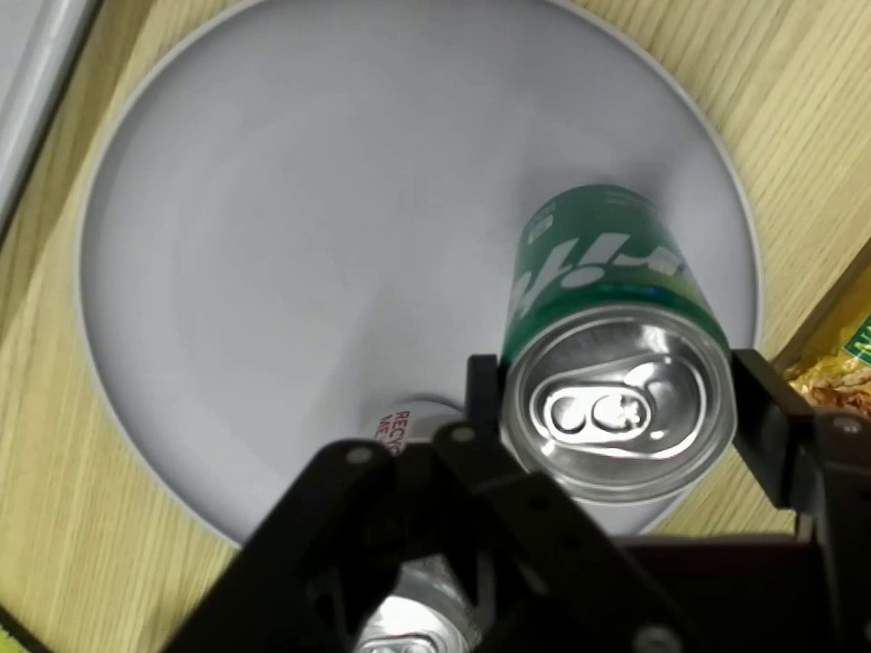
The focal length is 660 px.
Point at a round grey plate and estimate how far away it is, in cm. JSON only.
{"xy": [351, 137], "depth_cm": 24.3}
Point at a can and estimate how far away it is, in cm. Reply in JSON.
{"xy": [617, 395], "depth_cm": 14.9}
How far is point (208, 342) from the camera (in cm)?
27.4
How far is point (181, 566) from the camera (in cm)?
32.4
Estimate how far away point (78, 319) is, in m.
0.255
